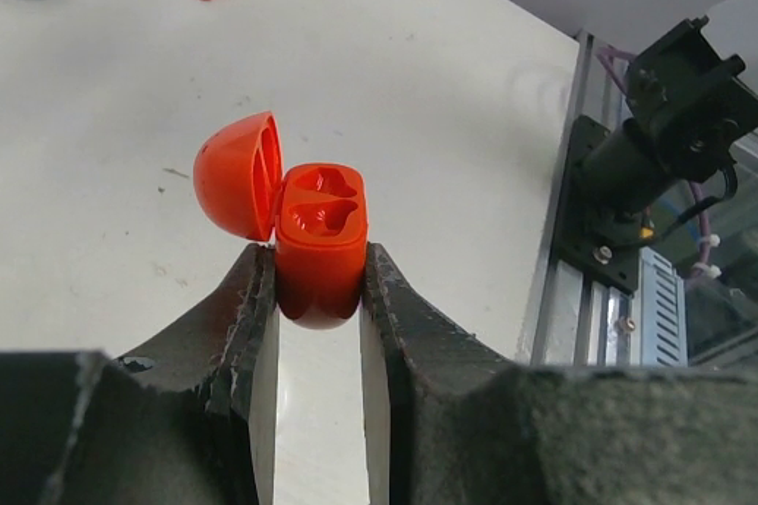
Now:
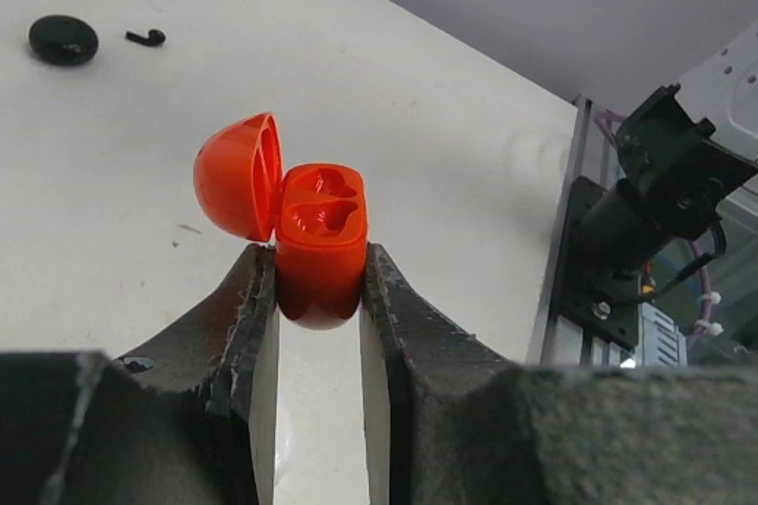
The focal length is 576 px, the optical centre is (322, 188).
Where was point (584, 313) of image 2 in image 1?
[585, 258]
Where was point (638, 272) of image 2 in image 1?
[639, 215]
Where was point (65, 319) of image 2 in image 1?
[44, 273]
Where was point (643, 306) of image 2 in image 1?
[643, 250]
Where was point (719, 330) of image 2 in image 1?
[716, 272]
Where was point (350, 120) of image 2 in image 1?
[344, 55]
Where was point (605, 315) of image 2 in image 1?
[606, 259]
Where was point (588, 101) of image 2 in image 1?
[590, 36]
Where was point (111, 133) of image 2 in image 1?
[88, 69]
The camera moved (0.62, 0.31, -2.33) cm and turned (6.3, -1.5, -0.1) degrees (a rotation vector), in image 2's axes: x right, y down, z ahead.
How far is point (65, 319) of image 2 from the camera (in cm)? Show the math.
Match in image 1: (44, 273)
Lens distortion: small
Corrected for the turn = (44, 273) rotated by (-6.3, 1.5, 0.1) degrees = (56, 337)
Parallax in y = 337 - 319 = 18 px
Pixels from centre = 337 - 188 = 149 px
Depth = (focal length * move down - pixels from centre * move ahead) / parallax = (576 * 0.31 - 149 * (-2.33)) / 18 = (178.56 - (-347.17)) / 18 = 525.73 / 18 = 29.2 cm
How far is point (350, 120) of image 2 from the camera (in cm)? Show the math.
Match in image 1: (344, 55)
Lens distortion: small
Corrected for the turn = (344, 55) rotated by (-6.3, 1.5, 0.1) degrees = (359, 120)
Parallax in x = 359 - 350 = 9 px, too small to triangulate
Depth by eye: about 51.4 cm
